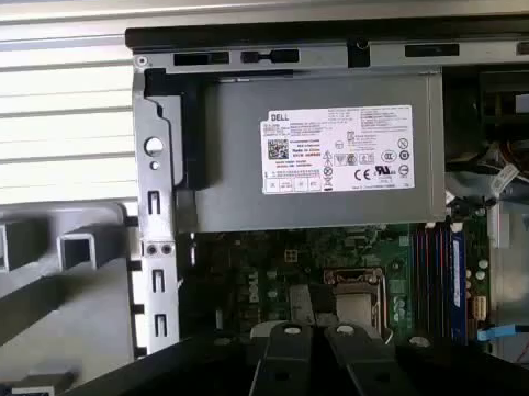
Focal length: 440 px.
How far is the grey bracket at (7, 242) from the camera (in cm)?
34.7
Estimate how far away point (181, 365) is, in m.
0.099
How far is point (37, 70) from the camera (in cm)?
37.1
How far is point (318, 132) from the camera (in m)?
0.222
